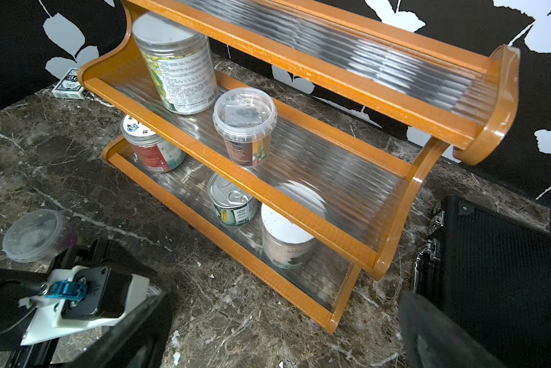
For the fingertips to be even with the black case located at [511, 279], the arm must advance 16.7 centimetres.
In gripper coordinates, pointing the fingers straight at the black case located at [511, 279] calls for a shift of 31.4 centimetres to the right and 18.4 centimetres down.
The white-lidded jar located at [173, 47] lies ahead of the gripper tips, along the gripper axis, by 23.2 centimetres.
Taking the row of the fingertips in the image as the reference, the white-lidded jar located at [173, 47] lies above it.
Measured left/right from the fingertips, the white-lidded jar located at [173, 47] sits 12.5 centimetres to the left.
